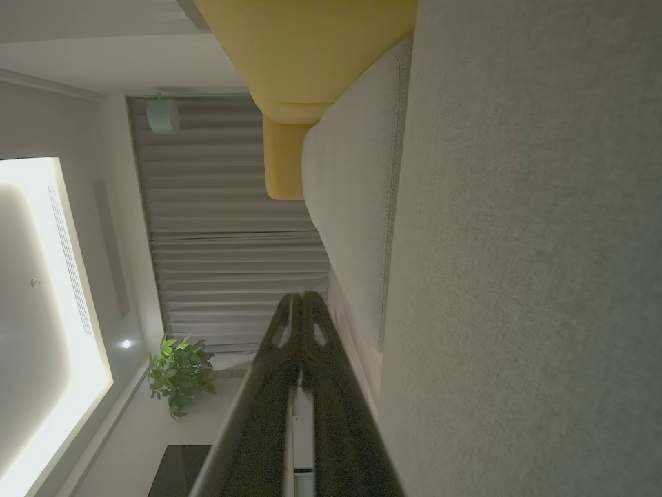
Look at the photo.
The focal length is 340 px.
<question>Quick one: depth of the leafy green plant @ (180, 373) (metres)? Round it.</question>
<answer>3.21 metres.</answer>
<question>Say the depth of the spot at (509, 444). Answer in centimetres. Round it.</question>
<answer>18 centimetres.</answer>
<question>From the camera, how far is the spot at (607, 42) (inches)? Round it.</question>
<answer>5 inches.</answer>
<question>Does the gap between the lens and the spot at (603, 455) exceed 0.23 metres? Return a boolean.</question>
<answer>False</answer>
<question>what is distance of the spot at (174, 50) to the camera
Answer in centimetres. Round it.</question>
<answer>180 centimetres.</answer>
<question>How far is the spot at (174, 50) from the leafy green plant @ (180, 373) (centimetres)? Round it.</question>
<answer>279 centimetres.</answer>
